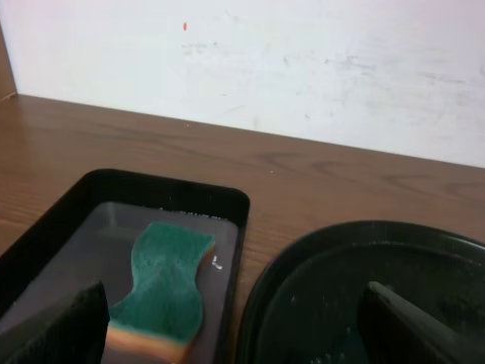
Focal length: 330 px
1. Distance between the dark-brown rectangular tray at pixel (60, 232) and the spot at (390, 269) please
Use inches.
13.2 in.
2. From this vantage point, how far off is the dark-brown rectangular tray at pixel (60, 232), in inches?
12.6 in.
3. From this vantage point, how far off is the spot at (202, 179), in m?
0.456 m.
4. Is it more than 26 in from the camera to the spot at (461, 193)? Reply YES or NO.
NO.
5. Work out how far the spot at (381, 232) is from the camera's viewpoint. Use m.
0.380 m.
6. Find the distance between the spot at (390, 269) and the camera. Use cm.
34.2 cm.
